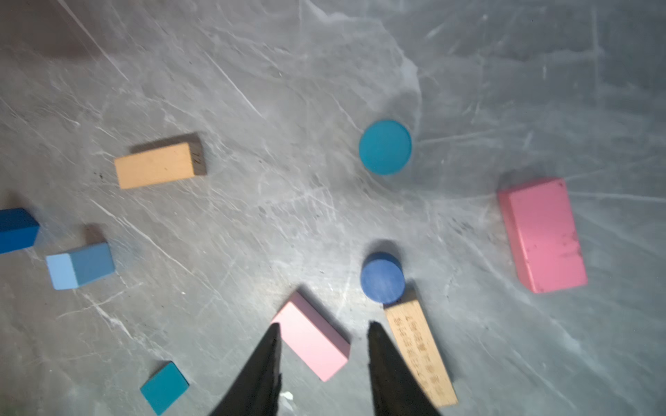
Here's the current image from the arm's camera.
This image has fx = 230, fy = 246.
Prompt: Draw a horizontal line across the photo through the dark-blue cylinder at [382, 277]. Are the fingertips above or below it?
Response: The fingertips appear below the dark-blue cylinder at [382, 277] in the photo.

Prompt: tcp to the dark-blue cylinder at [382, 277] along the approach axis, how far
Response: The dark-blue cylinder at [382, 277] is 2.3 in ahead.

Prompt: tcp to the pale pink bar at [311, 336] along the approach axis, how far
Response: The pale pink bar at [311, 336] is 2.1 in ahead.

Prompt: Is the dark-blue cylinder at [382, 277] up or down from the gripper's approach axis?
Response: For pointing at the dark-blue cylinder at [382, 277], the required vertical shift in the gripper frame is down.

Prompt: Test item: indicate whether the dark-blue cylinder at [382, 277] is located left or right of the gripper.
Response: right

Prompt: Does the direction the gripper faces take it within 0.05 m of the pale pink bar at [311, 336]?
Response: no

